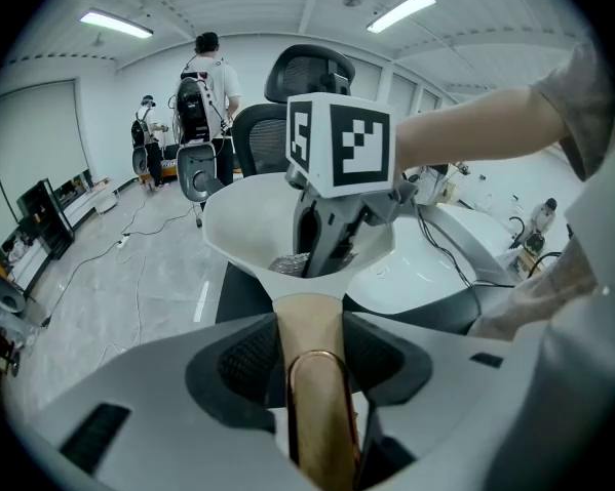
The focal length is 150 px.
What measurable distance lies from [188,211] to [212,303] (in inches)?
56.19

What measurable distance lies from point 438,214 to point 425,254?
0.318 m

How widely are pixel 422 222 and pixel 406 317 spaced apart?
1.426 ft

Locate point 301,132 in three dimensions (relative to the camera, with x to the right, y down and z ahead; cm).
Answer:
(-0.5, -8.4, 9.8)

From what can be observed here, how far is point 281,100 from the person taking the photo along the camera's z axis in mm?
290

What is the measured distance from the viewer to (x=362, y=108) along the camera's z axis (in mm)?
74

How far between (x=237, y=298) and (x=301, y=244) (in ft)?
0.411

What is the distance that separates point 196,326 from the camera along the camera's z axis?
846 millimetres

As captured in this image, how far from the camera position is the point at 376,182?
0.102 m

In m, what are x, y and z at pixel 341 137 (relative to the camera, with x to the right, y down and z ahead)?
(0.020, -0.064, 0.079)

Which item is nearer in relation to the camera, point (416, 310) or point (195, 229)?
point (416, 310)

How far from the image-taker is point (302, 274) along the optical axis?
179 millimetres

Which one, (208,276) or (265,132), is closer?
(265,132)

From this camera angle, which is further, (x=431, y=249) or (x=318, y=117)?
(x=431, y=249)

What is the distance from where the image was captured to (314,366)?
0.078 metres

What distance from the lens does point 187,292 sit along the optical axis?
1006 mm

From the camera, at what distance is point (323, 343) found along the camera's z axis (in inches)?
3.44
